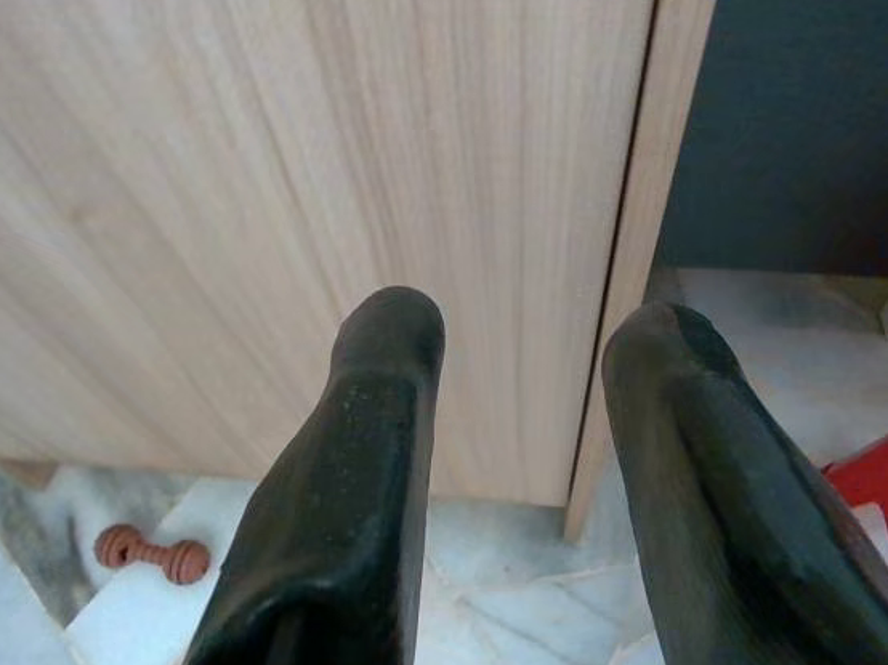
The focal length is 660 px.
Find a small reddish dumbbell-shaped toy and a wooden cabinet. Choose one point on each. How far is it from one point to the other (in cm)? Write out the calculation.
Small reddish dumbbell-shaped toy: pixel (151, 550), depth: about 61.0 cm
Wooden cabinet: pixel (282, 164), depth: about 25.5 cm
Offset in the image plane: about 36.6 cm
Depth offset = 61.0 - 25.5 = 35.5 cm
Total distance = sqrt(offset in the image plane^2 + depth offset^2) = sqrt(36.6^2 + 35.5^2) = 51.0 cm
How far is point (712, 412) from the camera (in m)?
0.068
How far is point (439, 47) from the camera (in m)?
0.206
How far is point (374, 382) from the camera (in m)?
0.073
